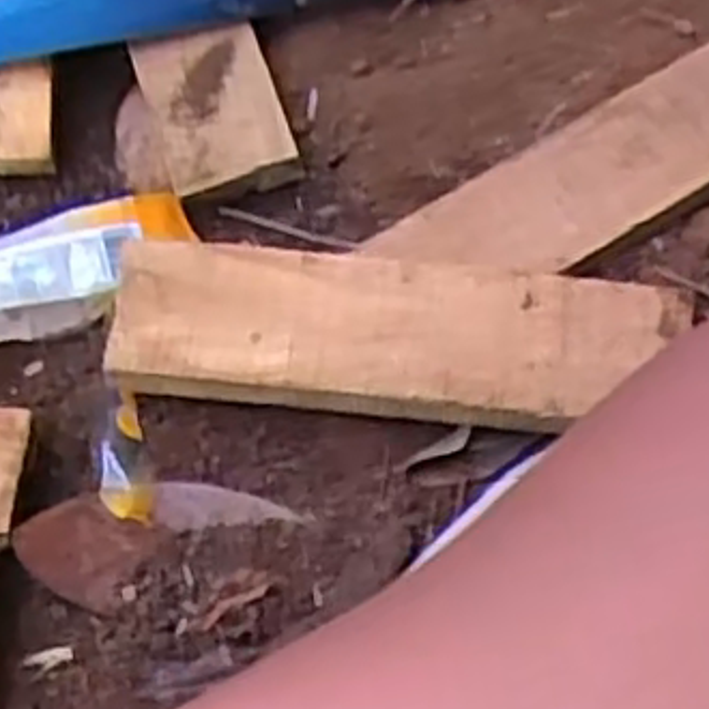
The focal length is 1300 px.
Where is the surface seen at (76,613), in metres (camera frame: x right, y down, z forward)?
(-0.113, 0.105, 0.523)

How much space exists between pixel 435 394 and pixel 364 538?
6.5cm

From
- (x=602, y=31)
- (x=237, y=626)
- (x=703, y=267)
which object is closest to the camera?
(x=237, y=626)

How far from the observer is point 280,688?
0.200 meters

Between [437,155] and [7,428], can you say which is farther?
[437,155]

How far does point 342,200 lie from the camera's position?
2.081 feet

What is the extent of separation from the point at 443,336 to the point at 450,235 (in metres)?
0.059

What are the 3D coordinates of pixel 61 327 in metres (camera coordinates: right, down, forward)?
(-0.136, -0.012, 0.603)

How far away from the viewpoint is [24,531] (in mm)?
522

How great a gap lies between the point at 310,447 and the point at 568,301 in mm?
125

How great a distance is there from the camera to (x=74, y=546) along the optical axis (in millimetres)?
528

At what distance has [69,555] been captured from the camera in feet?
1.726

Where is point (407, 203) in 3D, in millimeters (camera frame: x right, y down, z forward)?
(25, -72, 626)

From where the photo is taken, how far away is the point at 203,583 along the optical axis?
0.528m

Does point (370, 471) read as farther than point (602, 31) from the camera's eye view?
No

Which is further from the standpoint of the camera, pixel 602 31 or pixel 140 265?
pixel 602 31

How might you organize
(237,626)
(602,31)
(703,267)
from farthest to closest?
(602,31) > (703,267) > (237,626)

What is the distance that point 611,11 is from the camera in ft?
2.100

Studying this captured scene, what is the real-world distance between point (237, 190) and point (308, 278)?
0.098m

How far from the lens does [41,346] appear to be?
1.968ft

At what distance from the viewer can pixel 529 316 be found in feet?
1.755

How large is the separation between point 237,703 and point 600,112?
0.457 m
